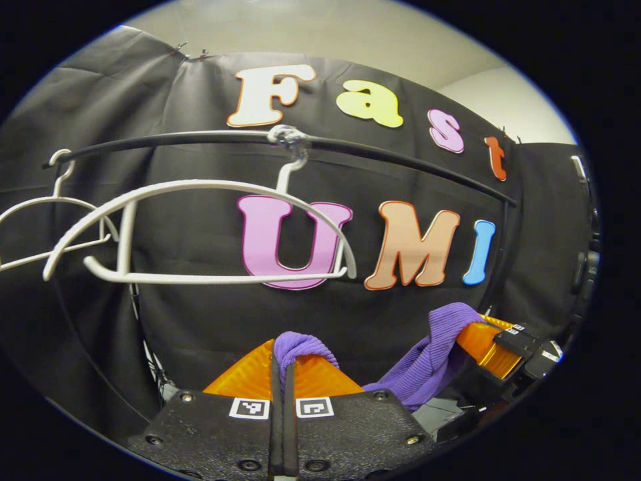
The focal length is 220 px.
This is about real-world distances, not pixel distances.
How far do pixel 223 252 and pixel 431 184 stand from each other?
669 mm

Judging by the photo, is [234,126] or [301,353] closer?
[301,353]

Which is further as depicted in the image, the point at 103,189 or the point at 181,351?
the point at 181,351

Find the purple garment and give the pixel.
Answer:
(422, 361)

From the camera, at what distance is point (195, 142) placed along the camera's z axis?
179 millimetres

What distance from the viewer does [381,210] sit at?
0.55 meters

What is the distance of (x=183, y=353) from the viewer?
1.713ft

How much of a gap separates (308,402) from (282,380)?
28mm

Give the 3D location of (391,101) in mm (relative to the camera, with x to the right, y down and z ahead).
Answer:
(277, -541, 564)

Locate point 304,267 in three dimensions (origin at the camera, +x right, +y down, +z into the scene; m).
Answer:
(-0.043, 0.086, 0.592)

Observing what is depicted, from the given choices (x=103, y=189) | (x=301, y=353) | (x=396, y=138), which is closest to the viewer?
(x=301, y=353)

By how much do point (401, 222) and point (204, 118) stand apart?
69.9 centimetres

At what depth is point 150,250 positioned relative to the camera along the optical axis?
487mm

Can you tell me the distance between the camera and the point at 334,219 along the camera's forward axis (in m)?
0.56

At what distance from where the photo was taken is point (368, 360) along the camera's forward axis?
0.63 metres

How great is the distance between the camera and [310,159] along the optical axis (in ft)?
1.79

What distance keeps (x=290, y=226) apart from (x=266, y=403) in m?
0.53

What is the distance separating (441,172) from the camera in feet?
0.85

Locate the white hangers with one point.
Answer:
(202, 230)
